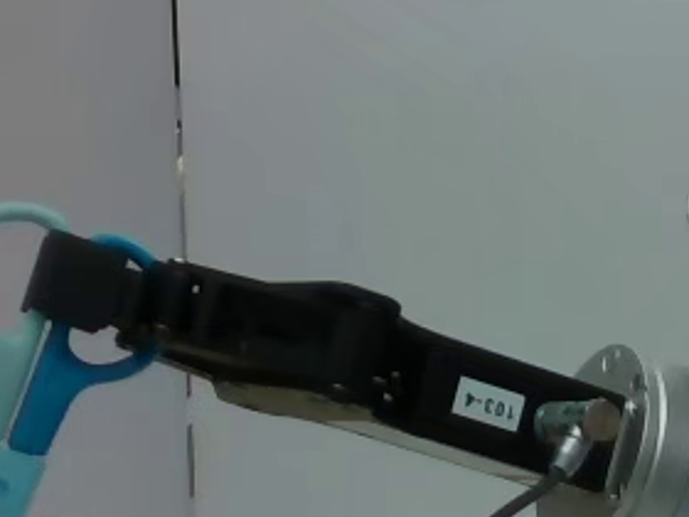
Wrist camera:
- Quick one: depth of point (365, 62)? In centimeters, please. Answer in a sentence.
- From the viewpoint of this photo, point (365, 62) is 85.1cm away.
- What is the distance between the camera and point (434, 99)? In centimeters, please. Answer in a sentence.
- The camera sees point (434, 99) at a depth of 83.6cm.
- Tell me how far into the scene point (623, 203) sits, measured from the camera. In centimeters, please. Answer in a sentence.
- From where the picture was taken, point (623, 203) is about 79.8cm away.
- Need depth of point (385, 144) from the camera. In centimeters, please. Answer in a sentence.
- Point (385, 144) is at a depth of 84.6cm.
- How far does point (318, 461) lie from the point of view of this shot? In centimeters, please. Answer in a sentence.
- The estimated depth of point (318, 461) from the camera is 85.6cm.
